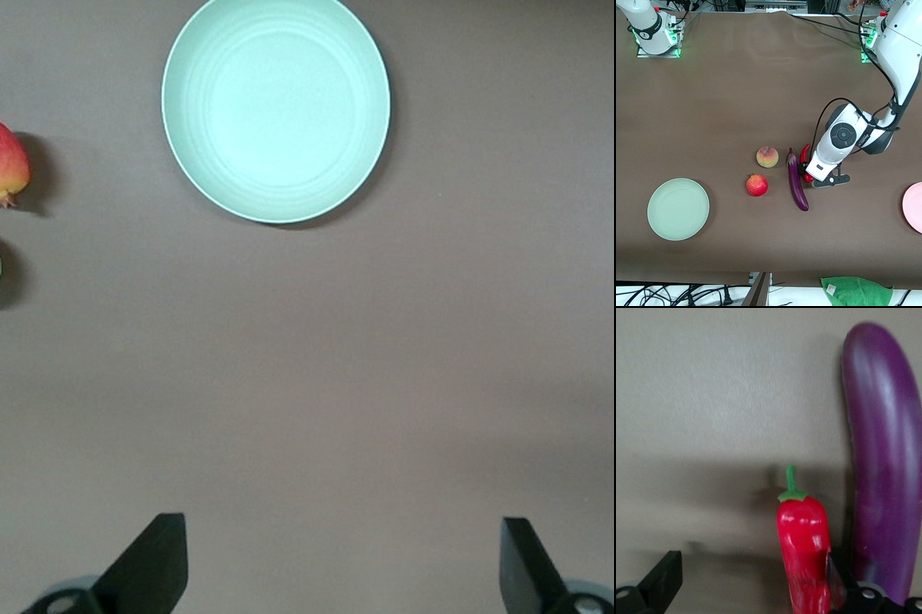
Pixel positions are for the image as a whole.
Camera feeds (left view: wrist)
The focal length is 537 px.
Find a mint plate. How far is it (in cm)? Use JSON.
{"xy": [277, 108], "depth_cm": 54.6}
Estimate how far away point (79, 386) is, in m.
0.612
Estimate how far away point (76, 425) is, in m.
0.620
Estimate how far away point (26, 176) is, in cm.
54.9
